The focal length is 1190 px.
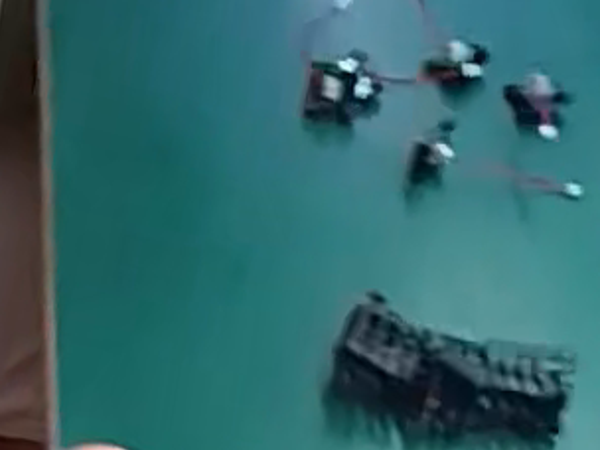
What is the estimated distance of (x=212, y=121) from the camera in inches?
40.63

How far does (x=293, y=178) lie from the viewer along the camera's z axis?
3.350ft

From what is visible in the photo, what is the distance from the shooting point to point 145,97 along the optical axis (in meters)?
1.085

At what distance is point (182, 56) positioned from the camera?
39.76 inches

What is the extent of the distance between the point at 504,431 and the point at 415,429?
0.030 m

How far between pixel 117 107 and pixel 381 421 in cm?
77.3

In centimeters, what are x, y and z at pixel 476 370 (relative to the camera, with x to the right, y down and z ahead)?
(5.9, 4.8, 39.4)

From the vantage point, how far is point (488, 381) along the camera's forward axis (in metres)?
0.390

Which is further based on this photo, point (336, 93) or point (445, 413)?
point (336, 93)

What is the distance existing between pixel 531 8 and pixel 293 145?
225 mm

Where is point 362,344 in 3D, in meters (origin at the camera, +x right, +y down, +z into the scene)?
(0.020, 0.039, 0.390)

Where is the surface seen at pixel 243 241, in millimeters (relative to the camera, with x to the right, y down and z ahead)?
(-53, 16, 1127)

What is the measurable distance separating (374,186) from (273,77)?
4.63 inches

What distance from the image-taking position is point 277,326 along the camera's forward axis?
1.166 meters

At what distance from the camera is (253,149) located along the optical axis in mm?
1024

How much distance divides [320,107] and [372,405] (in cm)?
14.5

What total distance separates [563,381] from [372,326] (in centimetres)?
6.5

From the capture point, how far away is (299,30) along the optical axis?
830 millimetres

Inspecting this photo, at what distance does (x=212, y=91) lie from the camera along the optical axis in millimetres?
1007
